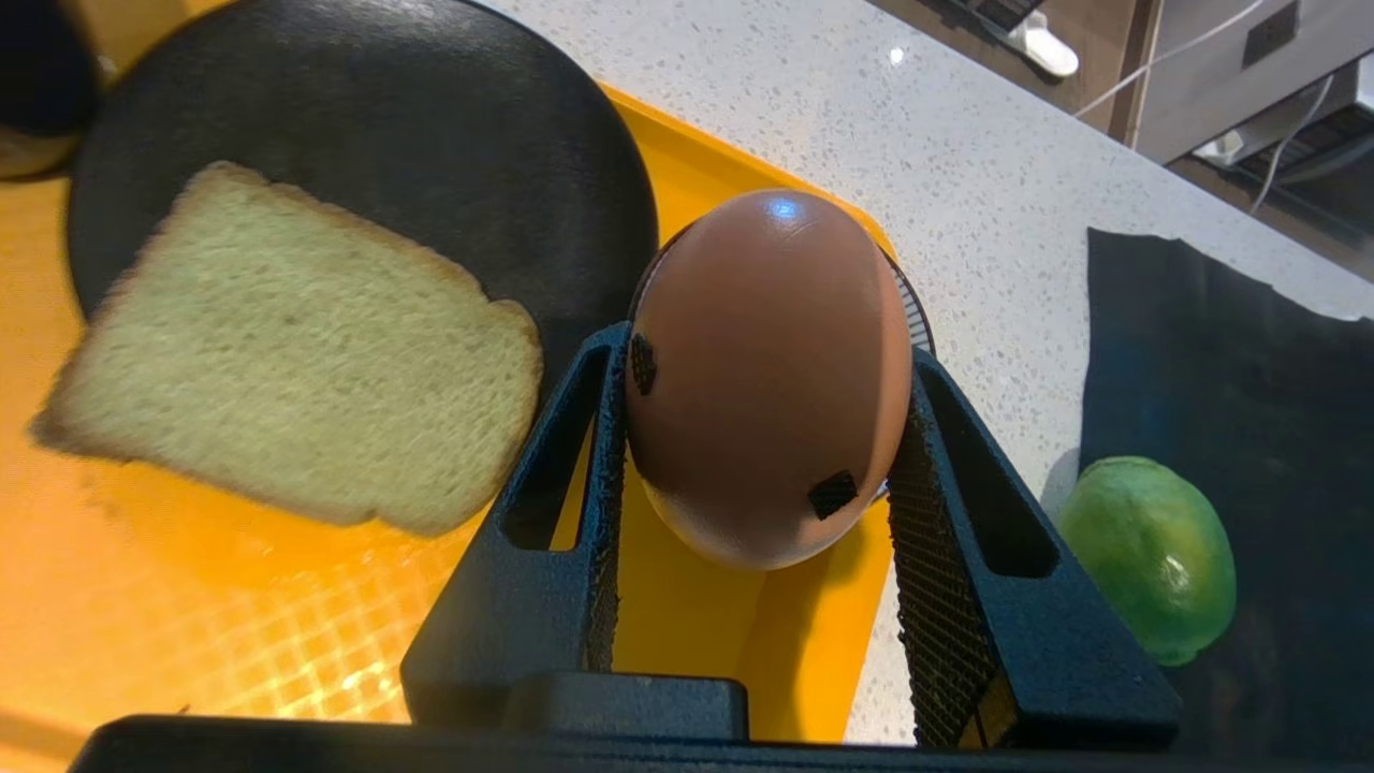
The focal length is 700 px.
Give an estimate of the overall length of the egg at 769,376. [m]
=> 0.055
narrower than 0.06 meters, the egg at 769,376?
=> Yes
Which object, the dark cloth at 1266,429 or the egg at 769,376, has more distance to the camera?
=> dark cloth
